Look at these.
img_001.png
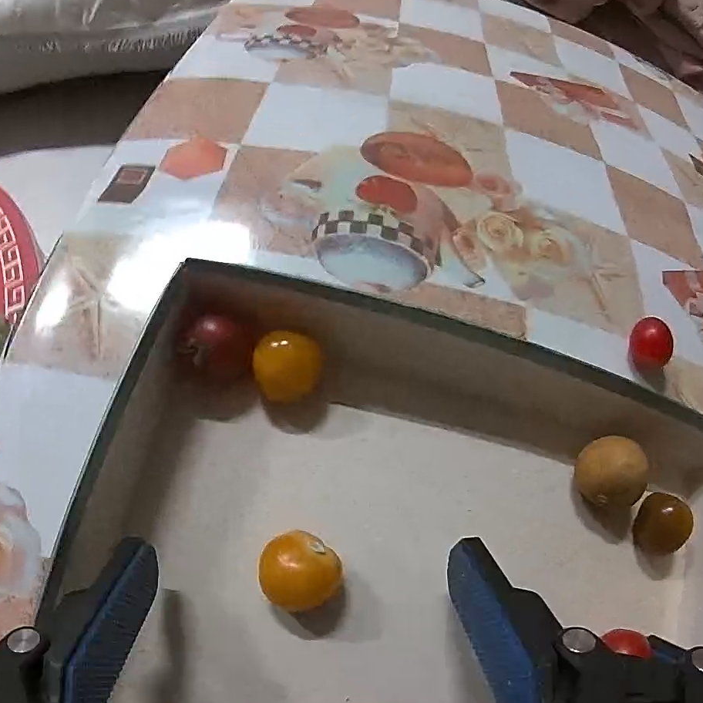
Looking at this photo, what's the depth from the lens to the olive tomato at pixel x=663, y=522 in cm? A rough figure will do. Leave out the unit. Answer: 12
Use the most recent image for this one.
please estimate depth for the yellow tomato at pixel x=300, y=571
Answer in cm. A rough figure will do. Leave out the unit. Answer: 11
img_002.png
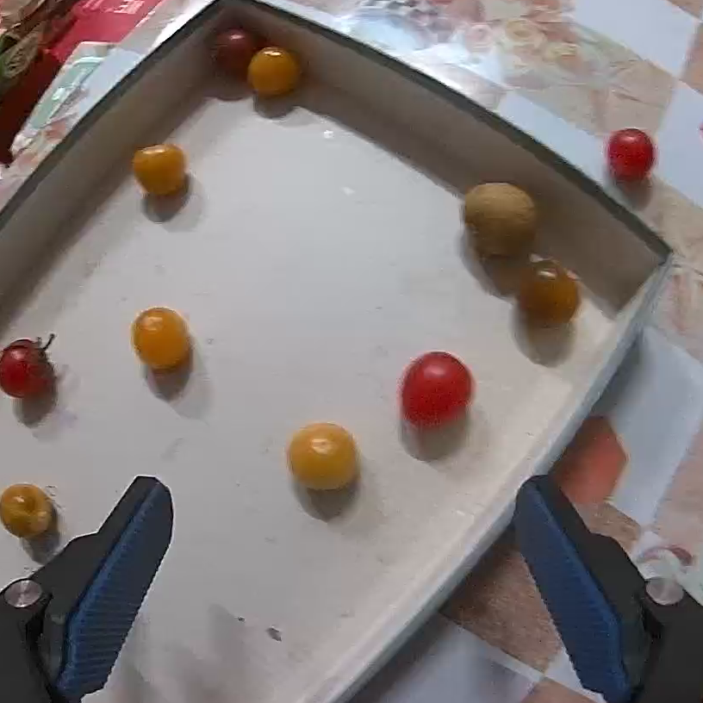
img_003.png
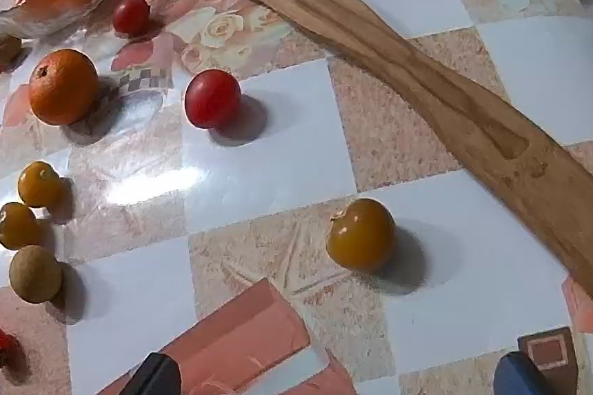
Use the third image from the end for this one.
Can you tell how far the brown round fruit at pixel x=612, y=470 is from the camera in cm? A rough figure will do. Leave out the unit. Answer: 12
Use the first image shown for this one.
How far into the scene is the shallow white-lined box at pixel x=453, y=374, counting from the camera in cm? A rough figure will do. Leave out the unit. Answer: 14
